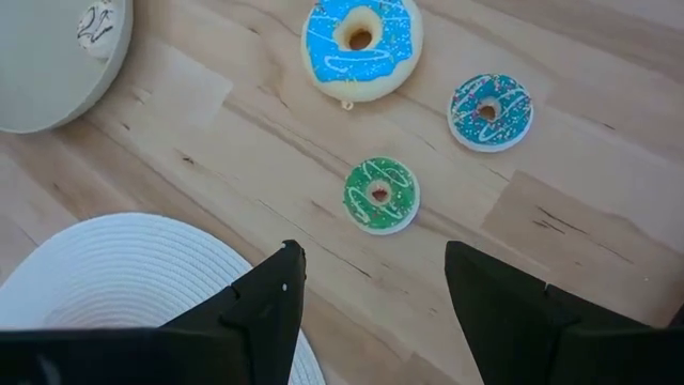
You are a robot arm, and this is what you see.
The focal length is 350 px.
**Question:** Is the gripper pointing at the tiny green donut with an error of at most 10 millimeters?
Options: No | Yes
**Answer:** No

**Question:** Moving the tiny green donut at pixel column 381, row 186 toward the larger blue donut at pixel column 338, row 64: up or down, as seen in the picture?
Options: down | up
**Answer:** up

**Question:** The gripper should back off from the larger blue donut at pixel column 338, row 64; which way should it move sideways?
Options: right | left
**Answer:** right

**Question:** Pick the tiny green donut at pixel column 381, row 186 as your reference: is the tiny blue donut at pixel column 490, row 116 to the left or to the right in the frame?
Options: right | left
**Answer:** right

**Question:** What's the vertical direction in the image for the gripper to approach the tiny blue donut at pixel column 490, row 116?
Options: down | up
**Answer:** up

